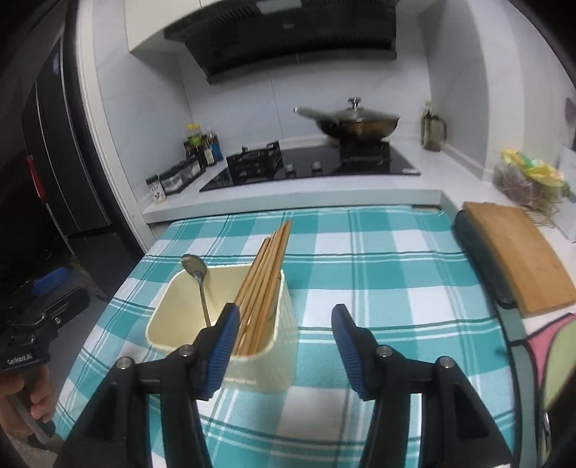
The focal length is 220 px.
Let me know the depth of the spot at pixel <332, 301>. Answer in mm.
Answer:
355
Give a pixel on the cream rectangular utensil holder, and its distance along the optical axis in mm.
Answer:
<266, 367>, 194mm
Guess how far the spot at pixel <251, 256> is from the lens. Answer in mm.
Answer:
487
